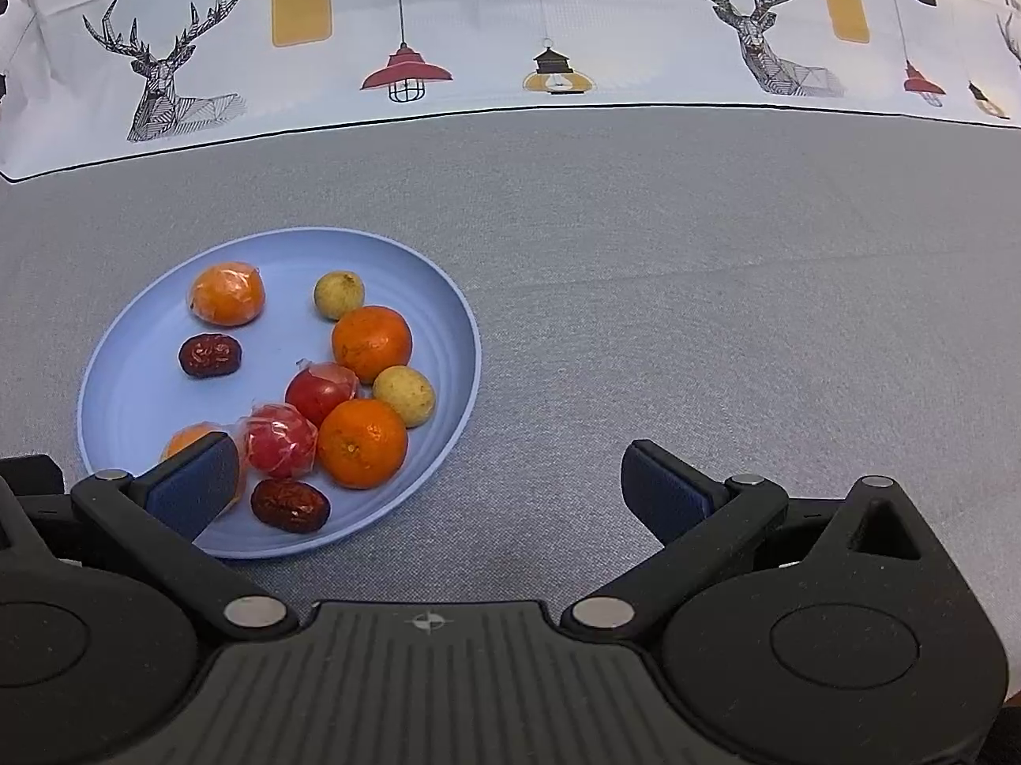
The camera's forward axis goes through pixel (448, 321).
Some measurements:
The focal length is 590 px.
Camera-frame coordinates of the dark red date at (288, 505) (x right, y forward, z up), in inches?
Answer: [-2.2, 8.6, -3.1]
